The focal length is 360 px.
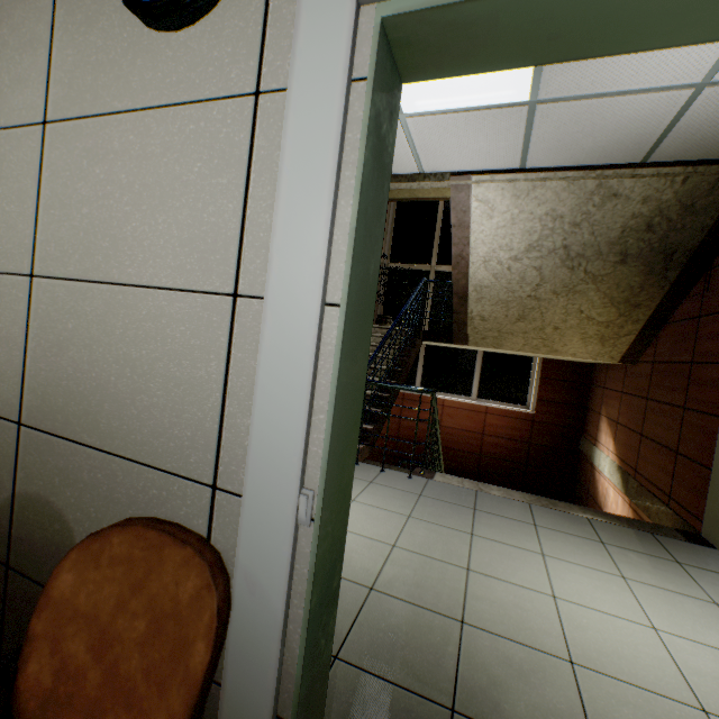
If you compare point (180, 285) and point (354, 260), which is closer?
point (354, 260)

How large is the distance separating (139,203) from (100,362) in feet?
1.55

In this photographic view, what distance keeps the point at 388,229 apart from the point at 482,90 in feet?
22.3

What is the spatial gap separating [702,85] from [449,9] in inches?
111

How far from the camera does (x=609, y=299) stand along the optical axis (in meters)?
4.59

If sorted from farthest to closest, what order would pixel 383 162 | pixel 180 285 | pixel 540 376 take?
pixel 540 376 > pixel 180 285 > pixel 383 162

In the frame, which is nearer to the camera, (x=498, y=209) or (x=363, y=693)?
(x=363, y=693)

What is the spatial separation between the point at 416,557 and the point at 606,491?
516 centimetres

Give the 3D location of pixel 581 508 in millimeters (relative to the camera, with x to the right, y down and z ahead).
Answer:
(2224, 1492, 3604)

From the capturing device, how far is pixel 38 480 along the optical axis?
1.16 m

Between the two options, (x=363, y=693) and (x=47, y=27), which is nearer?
(x=47, y=27)

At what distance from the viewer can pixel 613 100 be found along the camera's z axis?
254 cm

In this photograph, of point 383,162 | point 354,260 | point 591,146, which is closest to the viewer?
point 354,260

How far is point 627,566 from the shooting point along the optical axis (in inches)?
103

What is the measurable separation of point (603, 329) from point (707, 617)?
376 cm

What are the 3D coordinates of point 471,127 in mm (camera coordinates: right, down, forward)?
(943, -1957, 3033)

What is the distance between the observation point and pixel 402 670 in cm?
155

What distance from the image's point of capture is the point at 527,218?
13.1 ft

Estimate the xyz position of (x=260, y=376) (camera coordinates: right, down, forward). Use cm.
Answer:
(-23, 4, 84)

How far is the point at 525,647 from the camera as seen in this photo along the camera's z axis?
175cm

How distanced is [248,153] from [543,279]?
461cm

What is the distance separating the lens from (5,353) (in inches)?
48.1

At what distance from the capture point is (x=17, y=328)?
120 centimetres
